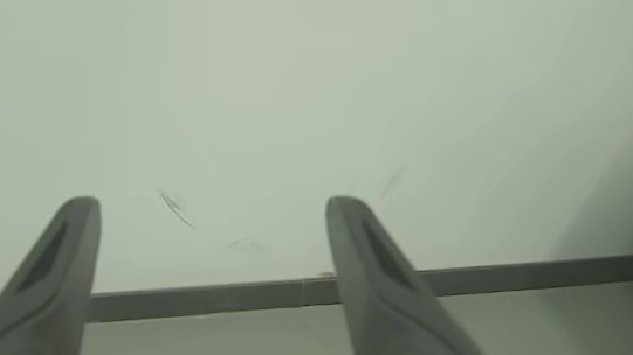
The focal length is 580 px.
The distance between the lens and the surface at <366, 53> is 59 cm.
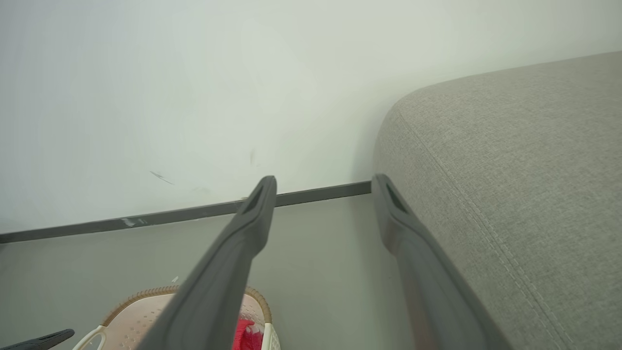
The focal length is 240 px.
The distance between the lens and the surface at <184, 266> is 60 cm.
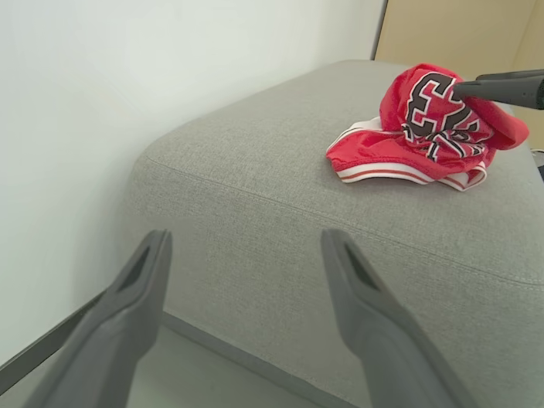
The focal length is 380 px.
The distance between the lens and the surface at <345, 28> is 130 cm.
